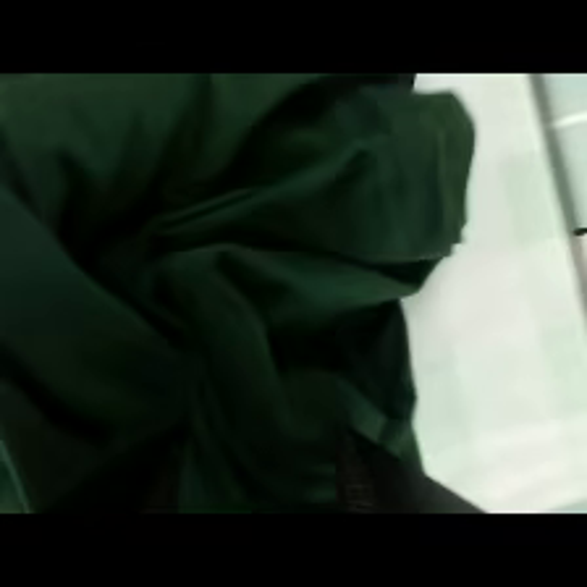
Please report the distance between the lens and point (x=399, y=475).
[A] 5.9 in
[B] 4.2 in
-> A
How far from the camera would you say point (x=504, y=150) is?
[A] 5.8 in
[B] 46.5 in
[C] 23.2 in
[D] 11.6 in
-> D
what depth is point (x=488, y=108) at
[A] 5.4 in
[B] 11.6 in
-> B
